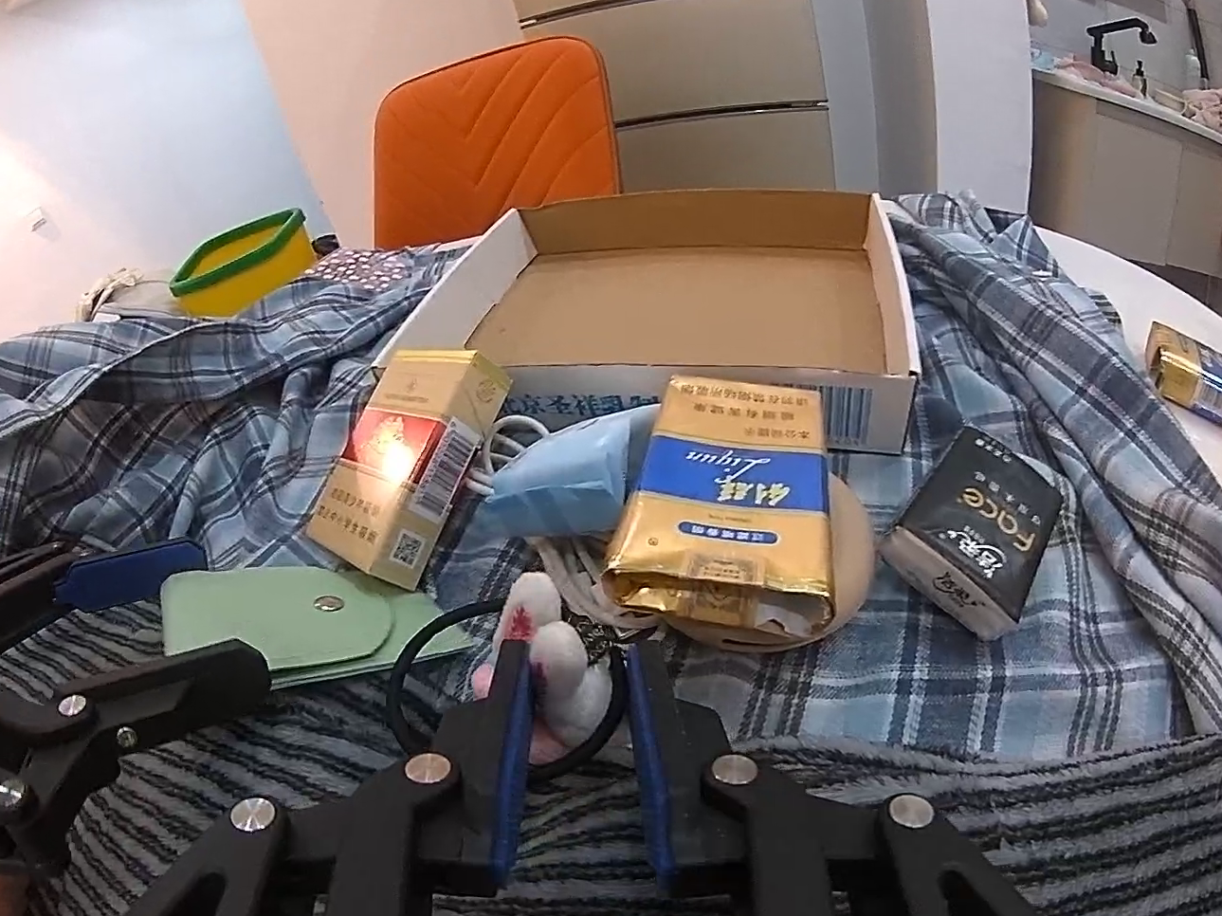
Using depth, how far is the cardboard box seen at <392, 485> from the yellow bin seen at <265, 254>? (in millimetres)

366 mm.

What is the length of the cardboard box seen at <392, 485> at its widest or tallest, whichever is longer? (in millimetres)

86 mm.

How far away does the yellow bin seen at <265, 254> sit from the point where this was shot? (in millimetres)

414 mm.

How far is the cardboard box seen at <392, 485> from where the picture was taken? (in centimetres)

19.4 cm.

